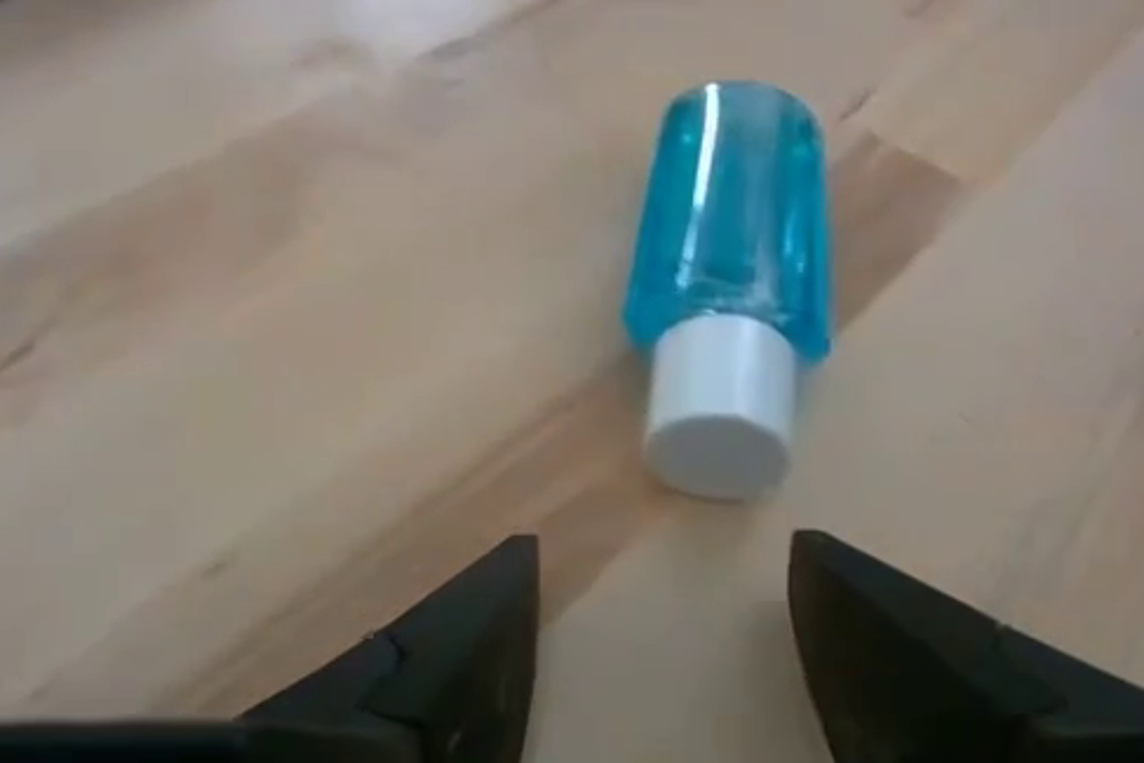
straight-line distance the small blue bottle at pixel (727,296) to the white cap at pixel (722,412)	2.1 centimetres
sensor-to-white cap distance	10.9 centimetres
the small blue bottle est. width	3.4 centimetres
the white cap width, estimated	2.1 centimetres
